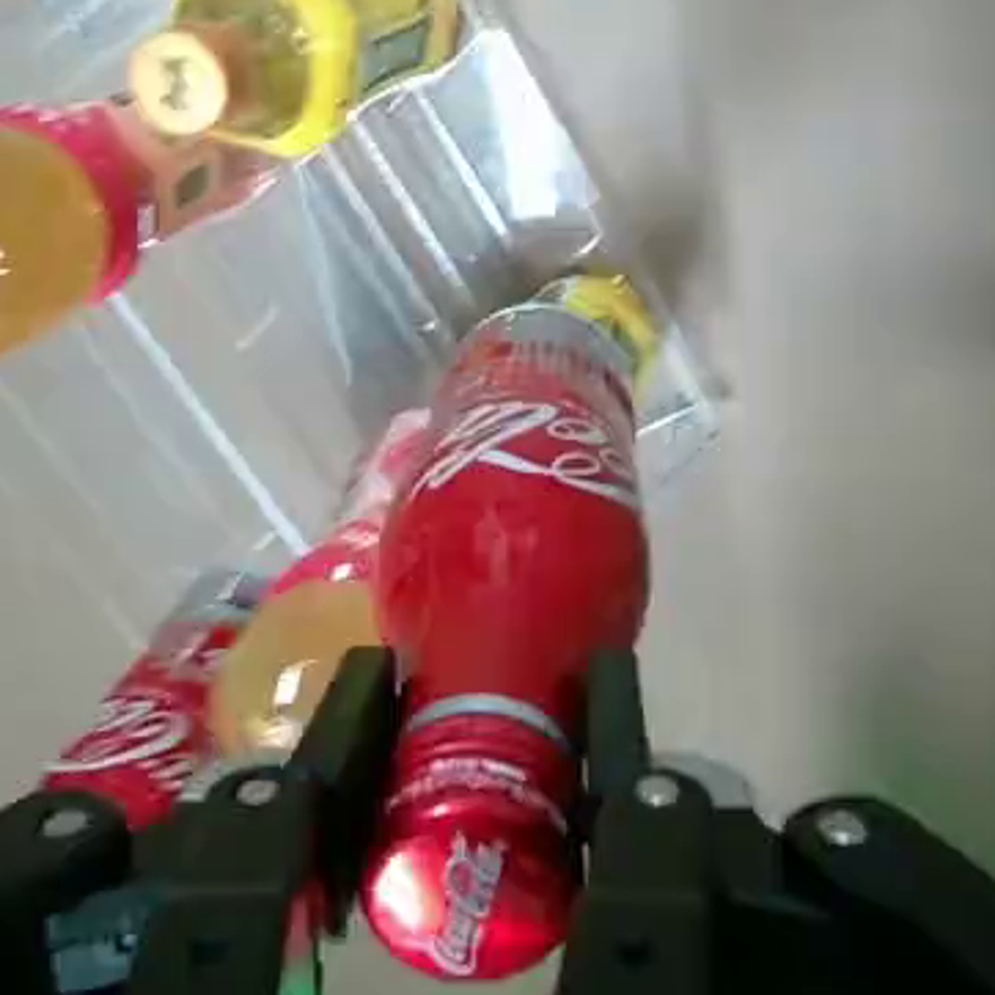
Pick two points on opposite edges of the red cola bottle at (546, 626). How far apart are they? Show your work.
Physical span ≈ 4.1 cm
Endpoints: (381, 621), (639, 630)
Apparent span = √((639 - 381)² + (630 - 621)²) = 258 px
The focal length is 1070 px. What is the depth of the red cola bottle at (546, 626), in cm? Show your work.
Distance = focal length × physical span / apparent span = 1070 × 4.1 / 258 = 17.0 cm
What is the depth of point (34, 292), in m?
0.302
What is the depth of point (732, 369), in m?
0.541
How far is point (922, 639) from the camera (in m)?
0.586
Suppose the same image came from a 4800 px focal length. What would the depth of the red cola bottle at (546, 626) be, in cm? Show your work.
Distance = focal length × physical span / apparent span = 4800 × 4.1 / 258 = 76.3 cm
